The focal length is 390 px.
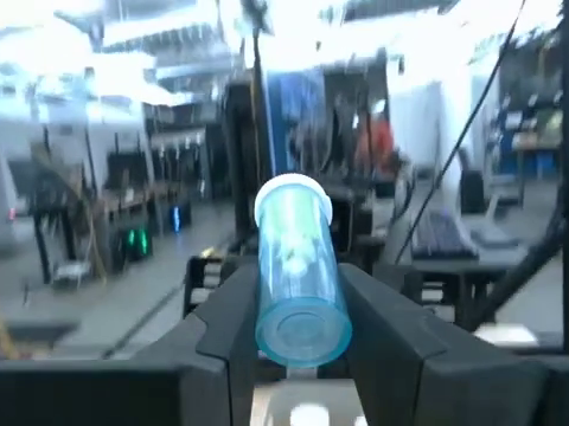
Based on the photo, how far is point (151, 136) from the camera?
16.325ft

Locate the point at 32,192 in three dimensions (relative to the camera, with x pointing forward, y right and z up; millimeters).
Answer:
(3983, -2725, 225)

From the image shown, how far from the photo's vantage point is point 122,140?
15.996 ft

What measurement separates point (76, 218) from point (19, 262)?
146.4cm

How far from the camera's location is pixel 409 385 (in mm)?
64

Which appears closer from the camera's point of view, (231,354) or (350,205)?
(231,354)

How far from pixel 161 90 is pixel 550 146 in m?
4.817

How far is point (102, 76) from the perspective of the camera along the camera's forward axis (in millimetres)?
4653

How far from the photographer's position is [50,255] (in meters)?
4.133

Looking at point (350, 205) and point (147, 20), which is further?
point (147, 20)

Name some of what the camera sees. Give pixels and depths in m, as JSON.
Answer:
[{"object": "blue bottle", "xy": [296, 284], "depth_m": 0.087}]

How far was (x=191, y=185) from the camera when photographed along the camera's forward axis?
5172 mm

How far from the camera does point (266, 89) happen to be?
39.24 inches

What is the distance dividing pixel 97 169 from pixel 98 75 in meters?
1.177

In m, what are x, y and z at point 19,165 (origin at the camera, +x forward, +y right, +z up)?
(3.910, -2.820, 0.512)

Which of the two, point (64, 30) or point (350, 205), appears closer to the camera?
point (350, 205)

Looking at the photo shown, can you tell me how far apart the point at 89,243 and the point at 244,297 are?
477.2cm

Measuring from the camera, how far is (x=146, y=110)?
489.2cm
